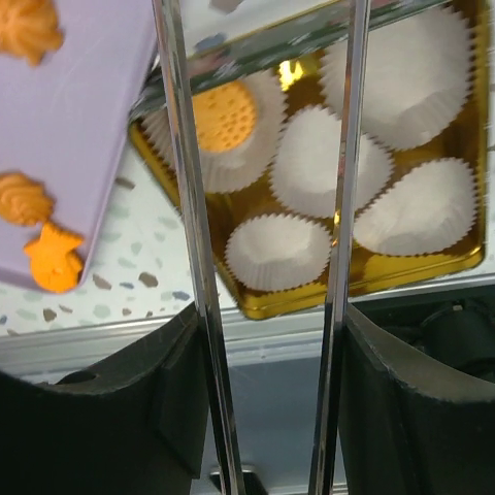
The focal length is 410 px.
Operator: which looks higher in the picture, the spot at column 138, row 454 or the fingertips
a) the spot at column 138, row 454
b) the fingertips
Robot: b
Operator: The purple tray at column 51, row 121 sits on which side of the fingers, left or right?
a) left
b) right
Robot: a
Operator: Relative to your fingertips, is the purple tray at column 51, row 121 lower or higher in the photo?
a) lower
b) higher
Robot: b
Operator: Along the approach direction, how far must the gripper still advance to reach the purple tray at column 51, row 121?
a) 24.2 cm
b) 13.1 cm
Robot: b
